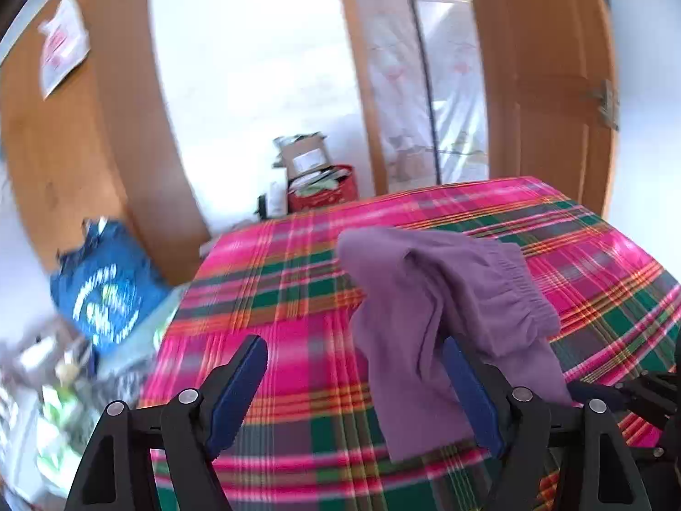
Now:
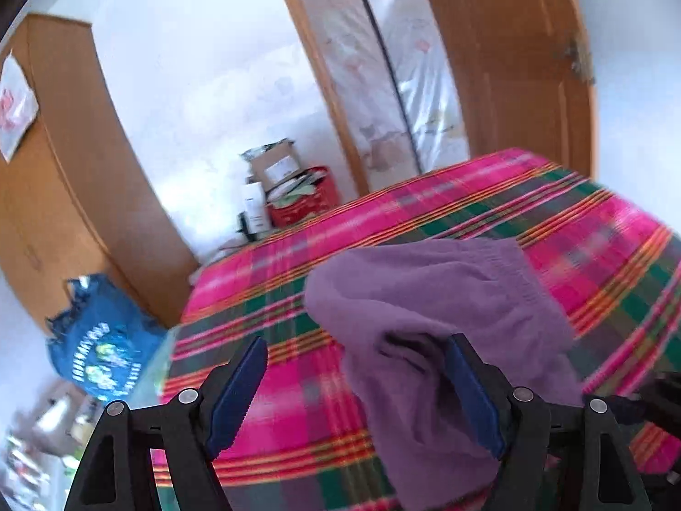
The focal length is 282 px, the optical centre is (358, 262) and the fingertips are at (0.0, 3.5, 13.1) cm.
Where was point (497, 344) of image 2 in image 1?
[490, 313]
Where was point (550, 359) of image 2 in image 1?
[535, 336]
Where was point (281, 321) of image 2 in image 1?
[295, 285]
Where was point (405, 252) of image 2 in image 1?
[423, 236]
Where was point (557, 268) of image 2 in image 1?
[552, 277]
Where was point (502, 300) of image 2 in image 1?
[500, 283]
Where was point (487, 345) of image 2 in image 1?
[482, 313]
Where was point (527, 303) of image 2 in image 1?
[521, 290]
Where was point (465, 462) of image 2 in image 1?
[454, 407]
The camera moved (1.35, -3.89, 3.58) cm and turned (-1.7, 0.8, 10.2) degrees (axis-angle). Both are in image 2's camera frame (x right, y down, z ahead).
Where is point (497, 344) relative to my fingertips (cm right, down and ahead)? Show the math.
Match in image 1: (490, 313)
Lens distortion: too large to triangulate
Depth ≈ 16.3 cm
Right of the camera ≈ 9.0 cm
Down from the camera ≈ 5.3 cm
From the fingertips = (right, down, depth) - fingertips = (9.0, 5.3, 16.3) - (0.0, 3.5, 13.1) = (9.0, 1.8, 3.2) cm
If I closed now, would that point be between the fingertips? no
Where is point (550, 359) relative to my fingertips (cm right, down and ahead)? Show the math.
Match in image 1: (535, 336)
Lens distortion: too large to triangulate
Depth ≈ 15.1 cm
Right of the camera ≈ 13.0 cm
Down from the camera ≈ 6.5 cm
From the fingertips = (right, down, depth) - fingertips = (13.0, 6.5, 15.1) - (0.0, 3.5, 13.1) = (13.0, 3.0, 2.0) cm
If I closed now, would that point be between the fingertips? no
